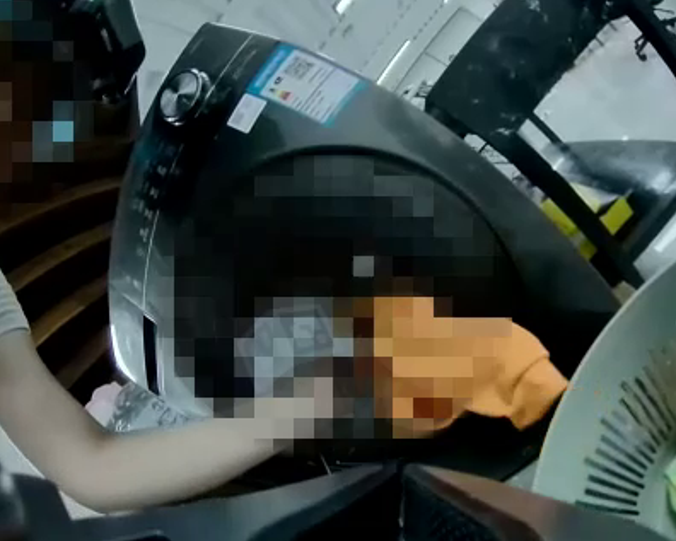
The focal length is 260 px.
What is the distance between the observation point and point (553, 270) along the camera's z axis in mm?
254

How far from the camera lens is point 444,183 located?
261mm

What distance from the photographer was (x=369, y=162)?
27.4 cm

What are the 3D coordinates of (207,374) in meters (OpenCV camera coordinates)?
(-0.209, 0.148, 0.374)

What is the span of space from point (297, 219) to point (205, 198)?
0.111 m

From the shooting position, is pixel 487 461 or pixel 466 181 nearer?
pixel 466 181

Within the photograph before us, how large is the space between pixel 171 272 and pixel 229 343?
0.123 meters

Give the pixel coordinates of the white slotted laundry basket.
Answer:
(659,395)

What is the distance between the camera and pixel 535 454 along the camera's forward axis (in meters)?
0.311

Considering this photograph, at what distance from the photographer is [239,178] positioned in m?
0.294

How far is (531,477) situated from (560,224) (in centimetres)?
57.3

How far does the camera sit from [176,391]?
1.317 feet

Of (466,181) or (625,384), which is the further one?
(466,181)

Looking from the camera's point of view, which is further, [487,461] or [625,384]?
[487,461]

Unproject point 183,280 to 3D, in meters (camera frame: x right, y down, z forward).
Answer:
(-0.205, 0.006, 0.339)

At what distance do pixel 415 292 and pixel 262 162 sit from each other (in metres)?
0.224

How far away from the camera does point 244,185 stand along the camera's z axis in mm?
297

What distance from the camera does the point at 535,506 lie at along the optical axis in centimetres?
3.9
